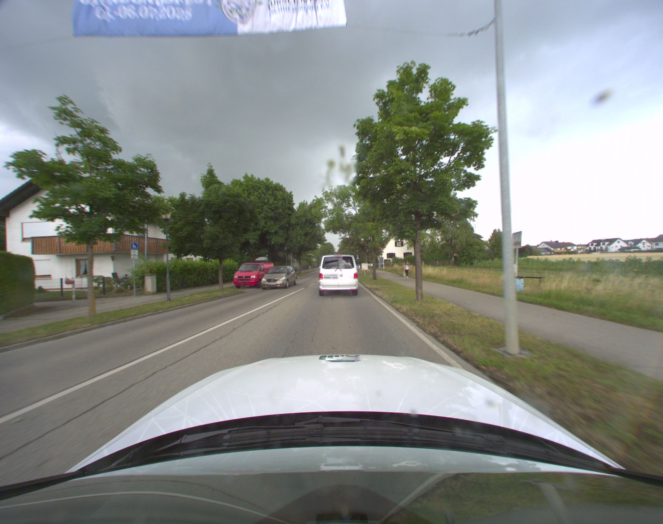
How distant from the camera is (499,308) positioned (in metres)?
8.06

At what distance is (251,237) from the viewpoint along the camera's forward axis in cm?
3095

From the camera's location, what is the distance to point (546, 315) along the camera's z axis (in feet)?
22.6

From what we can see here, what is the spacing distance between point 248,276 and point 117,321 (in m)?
10.1

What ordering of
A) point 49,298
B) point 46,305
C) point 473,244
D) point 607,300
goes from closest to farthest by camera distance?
point 607,300 → point 46,305 → point 49,298 → point 473,244

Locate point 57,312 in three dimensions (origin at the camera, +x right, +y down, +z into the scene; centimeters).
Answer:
(-1074, 199, 955)

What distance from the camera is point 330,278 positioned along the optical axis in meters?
11.0

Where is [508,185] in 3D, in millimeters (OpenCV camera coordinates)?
(2797, -1211, 4038)

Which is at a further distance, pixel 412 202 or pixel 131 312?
pixel 131 312

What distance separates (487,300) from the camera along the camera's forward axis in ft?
32.0

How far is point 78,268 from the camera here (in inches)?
713

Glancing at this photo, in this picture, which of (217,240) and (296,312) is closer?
(296,312)

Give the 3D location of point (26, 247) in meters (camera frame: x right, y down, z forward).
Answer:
(-22.81, -0.97, 18.30)

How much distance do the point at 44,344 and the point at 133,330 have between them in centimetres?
167

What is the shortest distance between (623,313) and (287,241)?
117ft

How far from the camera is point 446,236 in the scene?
166 feet

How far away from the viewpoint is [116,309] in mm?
10082

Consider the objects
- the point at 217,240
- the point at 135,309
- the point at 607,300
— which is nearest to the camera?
the point at 607,300

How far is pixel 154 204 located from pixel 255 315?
19.7ft

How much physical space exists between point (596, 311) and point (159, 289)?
19786mm

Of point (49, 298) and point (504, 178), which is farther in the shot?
point (49, 298)

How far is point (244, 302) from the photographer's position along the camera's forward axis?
11.0 meters

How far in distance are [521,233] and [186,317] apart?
1333cm
